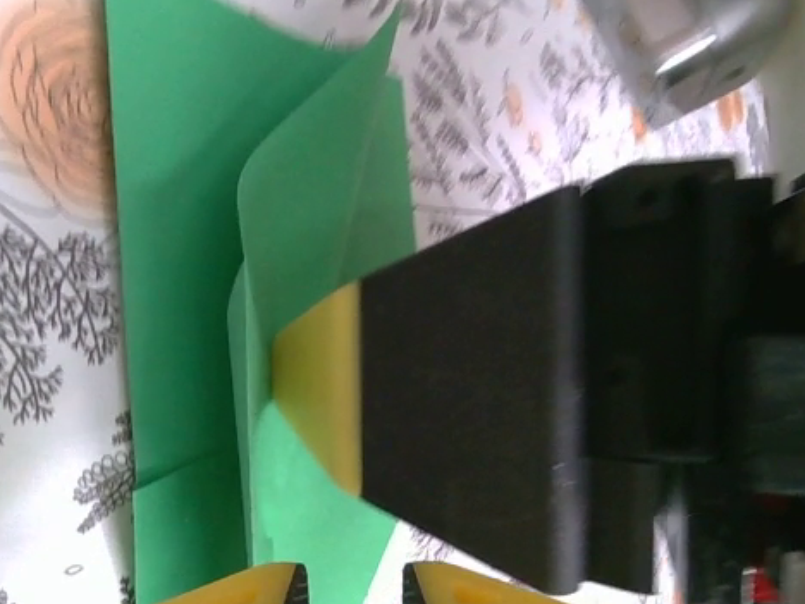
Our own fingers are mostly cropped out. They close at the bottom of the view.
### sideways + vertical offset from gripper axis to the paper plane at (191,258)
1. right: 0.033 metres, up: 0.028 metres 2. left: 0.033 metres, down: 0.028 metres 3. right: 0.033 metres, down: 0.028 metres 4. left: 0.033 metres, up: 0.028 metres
4. left: 0.033 metres, up: 0.028 metres

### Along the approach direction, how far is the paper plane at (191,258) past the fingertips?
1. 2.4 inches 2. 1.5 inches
1. 2.4 inches

